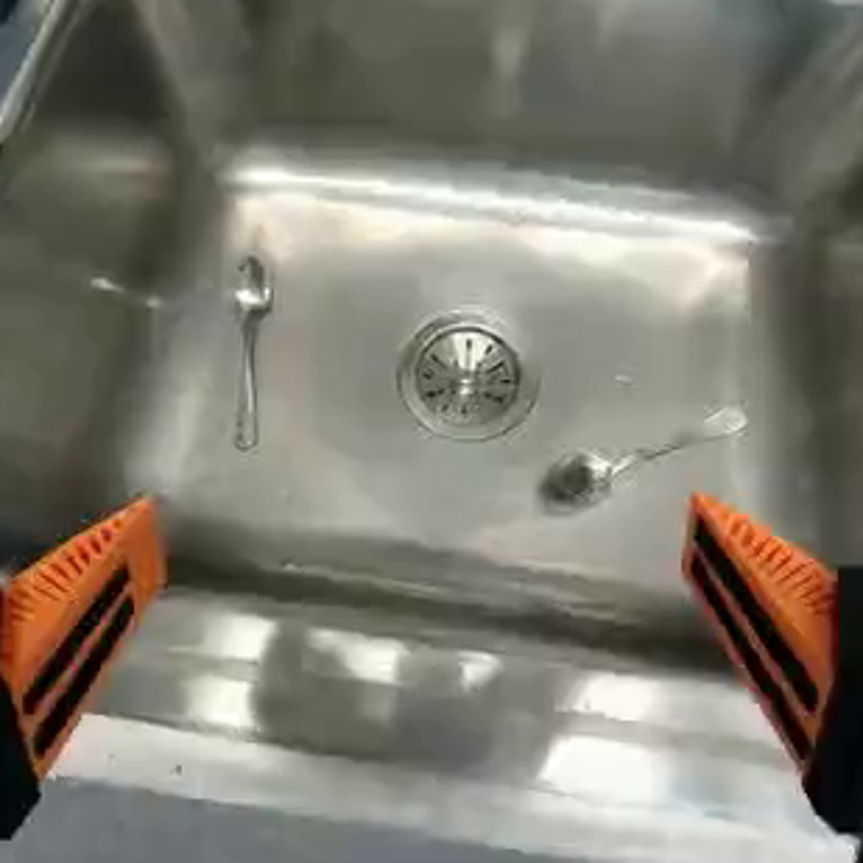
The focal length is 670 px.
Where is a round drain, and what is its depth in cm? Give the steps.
Location: (462, 378)
Opposite edges: (425, 325), (498, 431)
Size in the image = sqrt((498 - 425)**2 + (431 - 325)**2) = 129 px
Real size ~ 10.6 cm
Depth = focal length * real size / size in the image = 670 * 10.6 / 129 = 55.1 cm
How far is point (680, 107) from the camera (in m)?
0.501
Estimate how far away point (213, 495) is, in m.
0.493
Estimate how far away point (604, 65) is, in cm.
48.0
